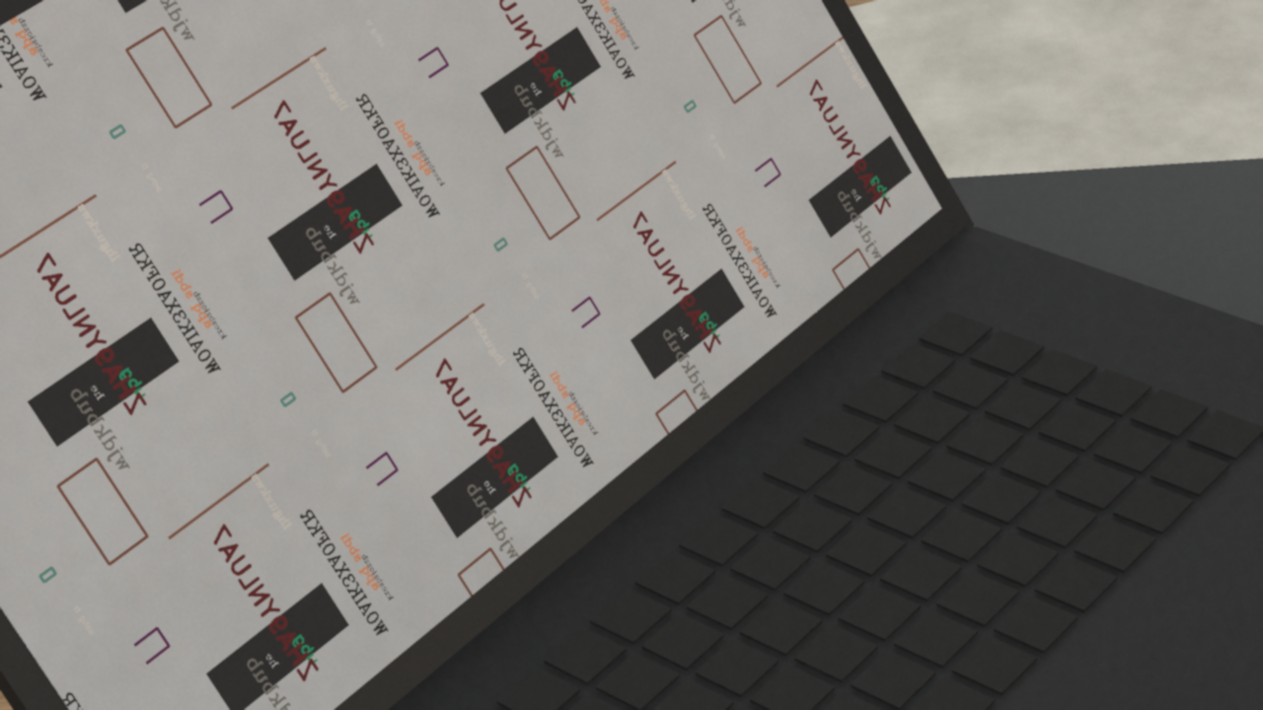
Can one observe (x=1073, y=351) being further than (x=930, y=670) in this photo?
Yes

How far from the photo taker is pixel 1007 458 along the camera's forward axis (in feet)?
2.682

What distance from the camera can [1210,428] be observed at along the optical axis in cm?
81.4

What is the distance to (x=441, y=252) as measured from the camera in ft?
2.625

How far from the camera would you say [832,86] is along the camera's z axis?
89.2 cm

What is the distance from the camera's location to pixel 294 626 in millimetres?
755

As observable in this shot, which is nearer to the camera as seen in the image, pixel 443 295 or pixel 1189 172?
pixel 443 295

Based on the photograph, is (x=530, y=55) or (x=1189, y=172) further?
(x=1189, y=172)

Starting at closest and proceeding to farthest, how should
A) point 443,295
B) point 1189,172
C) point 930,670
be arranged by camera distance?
1. point 930,670
2. point 443,295
3. point 1189,172

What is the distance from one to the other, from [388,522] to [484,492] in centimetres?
3.3

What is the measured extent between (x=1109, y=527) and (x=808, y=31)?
197 mm

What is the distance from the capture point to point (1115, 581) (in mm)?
769

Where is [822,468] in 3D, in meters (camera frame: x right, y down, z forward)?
(0.055, 0.033, 0.823)

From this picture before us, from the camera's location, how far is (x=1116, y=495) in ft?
2.613

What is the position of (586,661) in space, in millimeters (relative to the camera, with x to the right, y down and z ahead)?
(-12, 83, 770)

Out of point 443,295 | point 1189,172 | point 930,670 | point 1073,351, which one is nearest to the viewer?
point 930,670

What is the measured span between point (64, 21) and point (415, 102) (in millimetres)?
106

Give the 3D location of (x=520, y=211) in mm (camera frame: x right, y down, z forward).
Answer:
(-32, -41, 818)

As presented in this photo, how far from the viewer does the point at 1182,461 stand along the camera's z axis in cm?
80.4

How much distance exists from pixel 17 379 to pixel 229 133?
0.093m

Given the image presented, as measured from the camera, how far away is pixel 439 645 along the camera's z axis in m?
0.779

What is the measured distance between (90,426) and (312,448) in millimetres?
64

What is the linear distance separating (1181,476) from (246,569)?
0.859 feet
